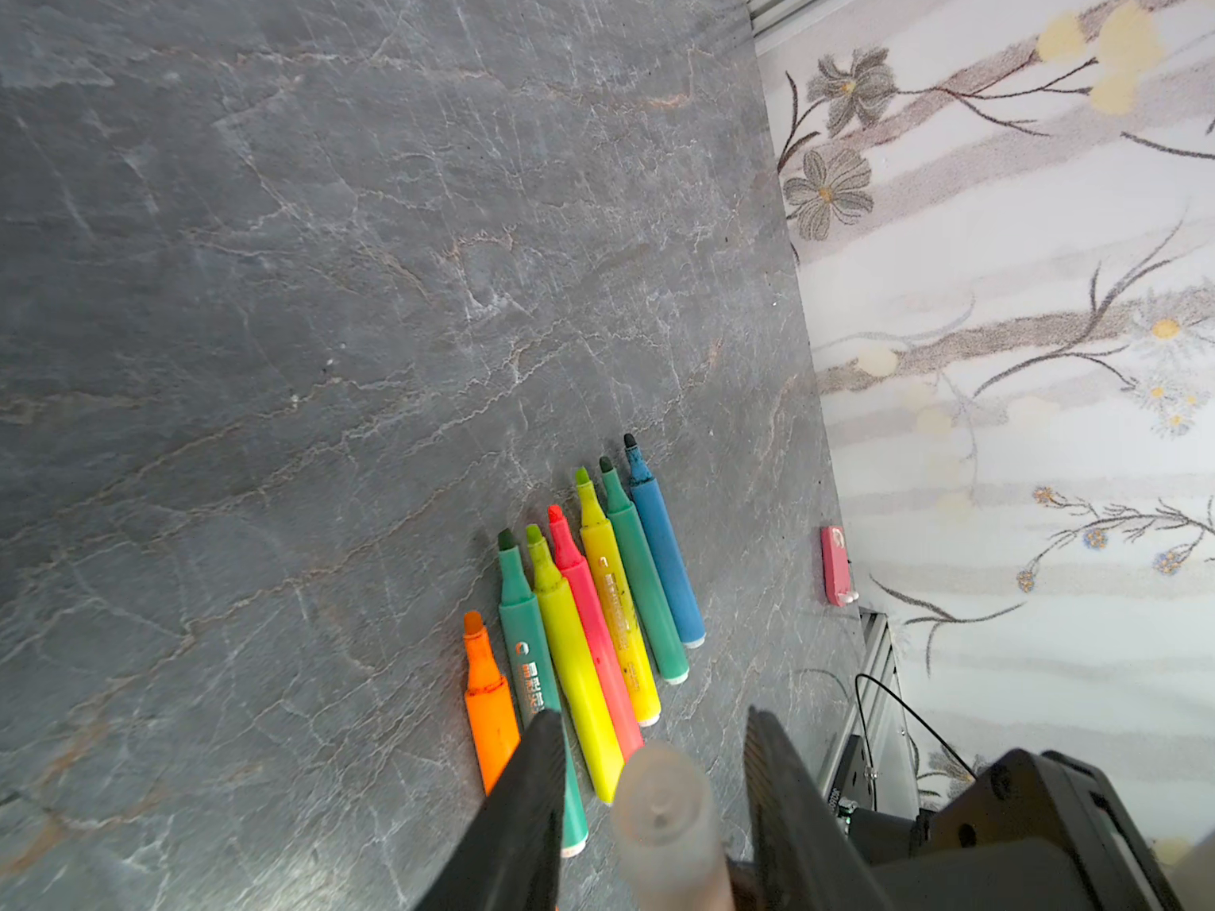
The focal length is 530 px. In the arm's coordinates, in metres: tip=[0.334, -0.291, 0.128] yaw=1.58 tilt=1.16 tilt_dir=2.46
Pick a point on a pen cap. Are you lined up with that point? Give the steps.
Pen cap: at (680, 869)
Where the gripper would land if lowered vertically: (324, 691)
Offset right in the image: about -0.008 m (as if seen from straight overhead; perspective puts the point's pixel right of the landing spot)
Offset up in the image: about -0.014 m
Image right, in the arm's axes = (cos(yaw), sin(yaw)) = (cos(1.58), sin(1.58)) = (-0.009, 1.000)
Image up, in the arm's axes = (-sin(yaw), cos(yaw)) = (-1.000, -0.009)
Move = offset right * image right + offset up * image up = -0.008 * (-0.009, 1.000) + (-0.014) * (-1.000, -0.009) = (0.014, -0.008) m
Target = tip + move = (0.334, -0.291) + (0.014, -0.008) = (0.348, -0.299) m
Length of the move = sqrt(0.014^2 + (-0.008)^2) = 0.016 m
Lined up (within 0.02 m)? 0.016 < 0.02, so yes
